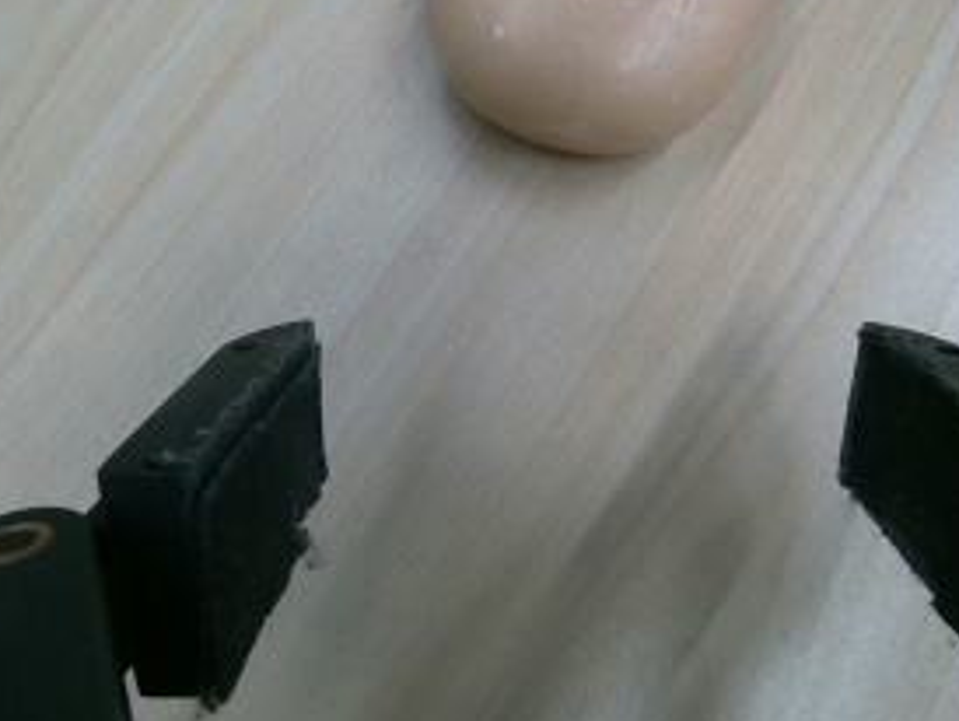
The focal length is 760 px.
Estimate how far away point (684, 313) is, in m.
0.132
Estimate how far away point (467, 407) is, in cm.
12.9
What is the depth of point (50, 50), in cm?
14.4
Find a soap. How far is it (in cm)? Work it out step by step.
Location: (610, 12)
Opposite edges: (432, 29), (754, 29)
Size in pixels = 754 - 432 = 322 px
Physical size: about 5.1 cm
Distance from the camera = focal length * physical size / size in pixels = 760 * 5.1 / 322 = 12.0 cm
